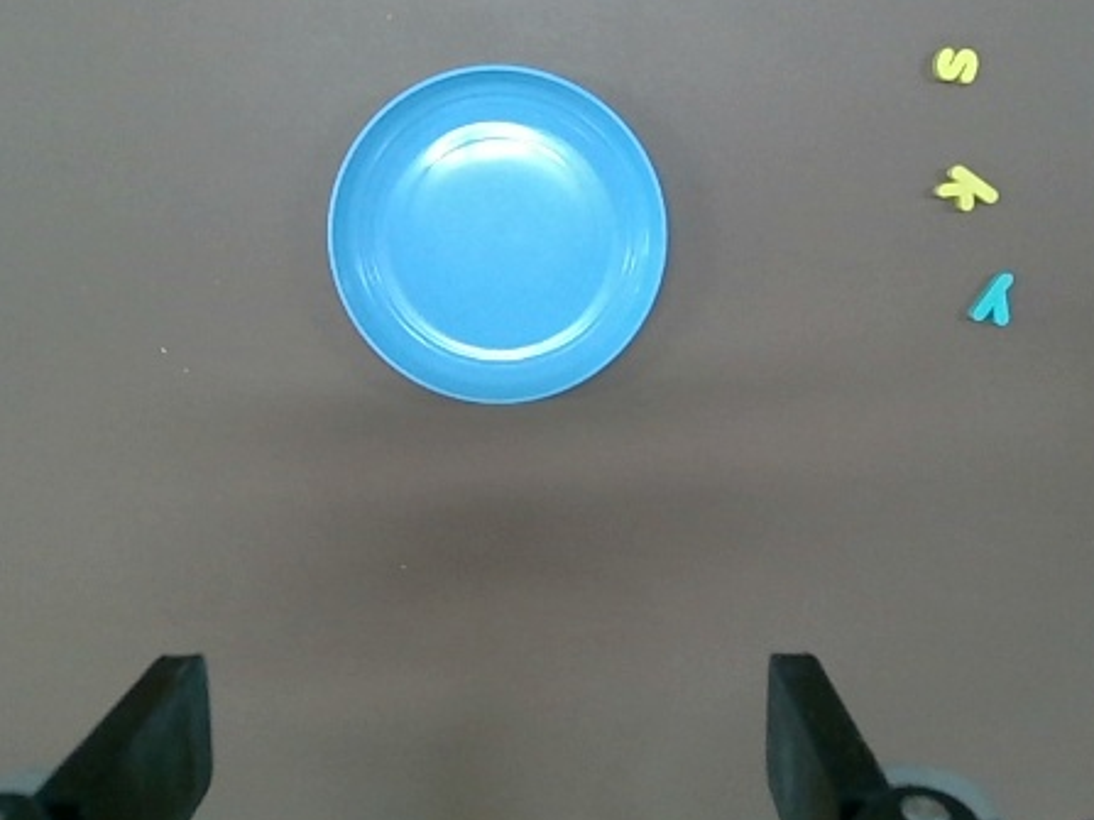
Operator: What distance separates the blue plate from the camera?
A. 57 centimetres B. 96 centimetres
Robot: A
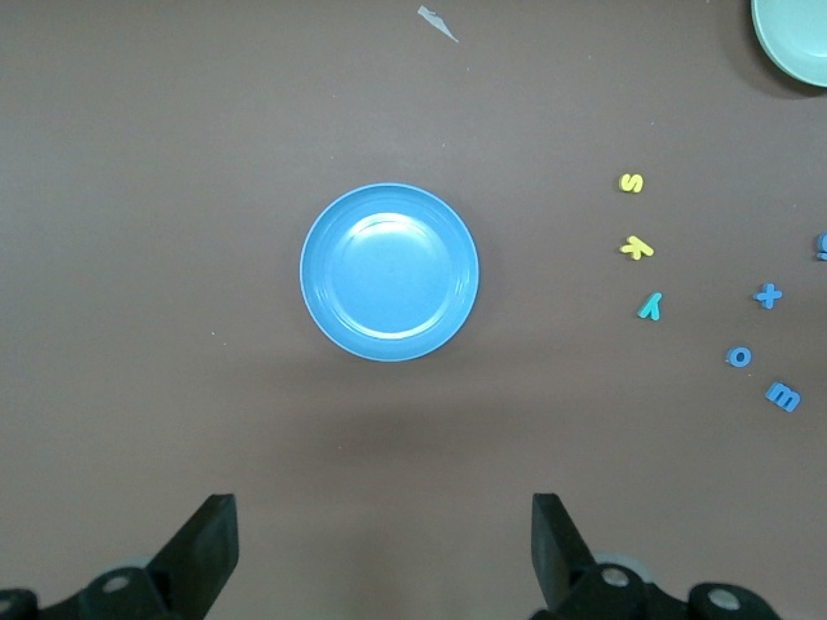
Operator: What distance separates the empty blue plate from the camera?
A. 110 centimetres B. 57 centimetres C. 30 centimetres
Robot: B
